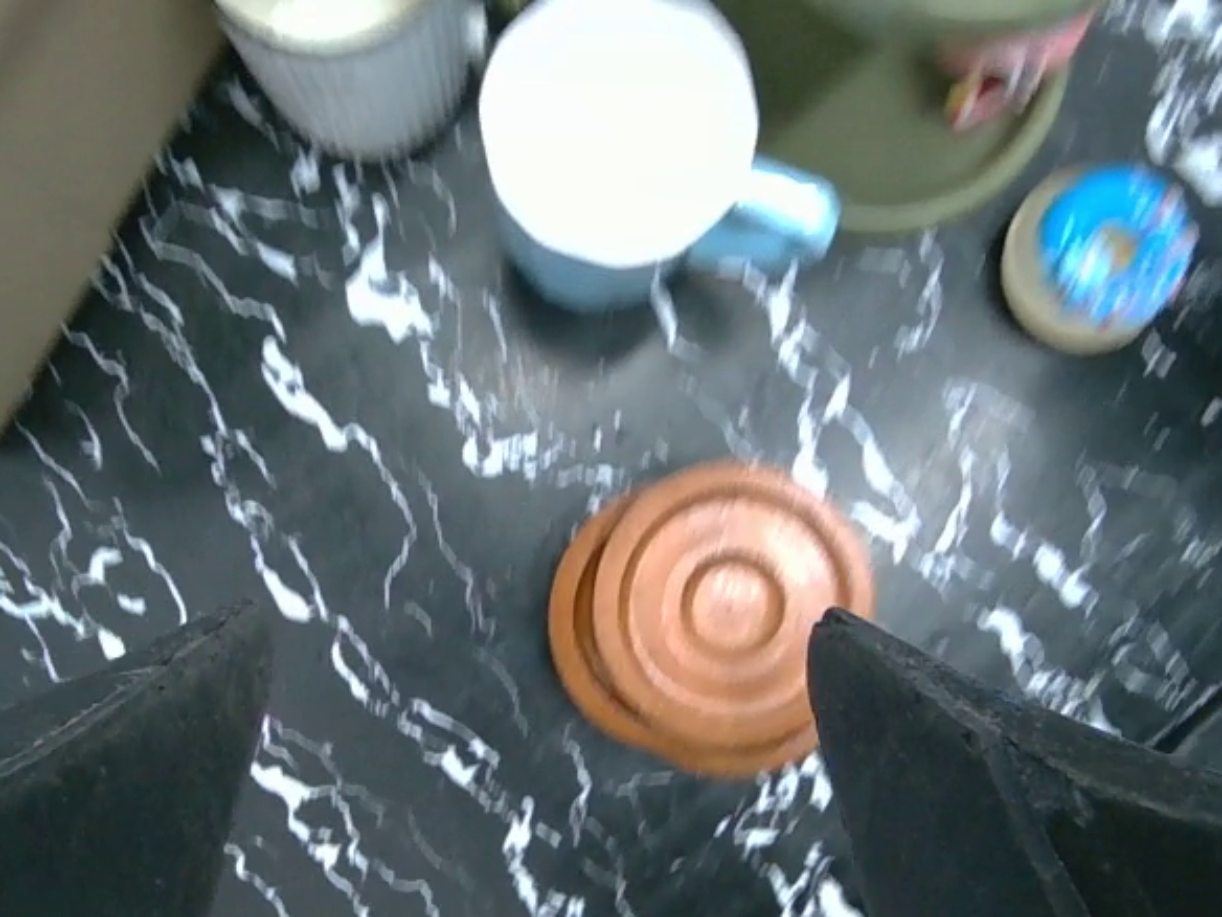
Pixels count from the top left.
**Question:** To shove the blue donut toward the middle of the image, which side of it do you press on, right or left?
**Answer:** right

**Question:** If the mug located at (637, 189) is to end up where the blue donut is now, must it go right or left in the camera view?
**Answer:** right

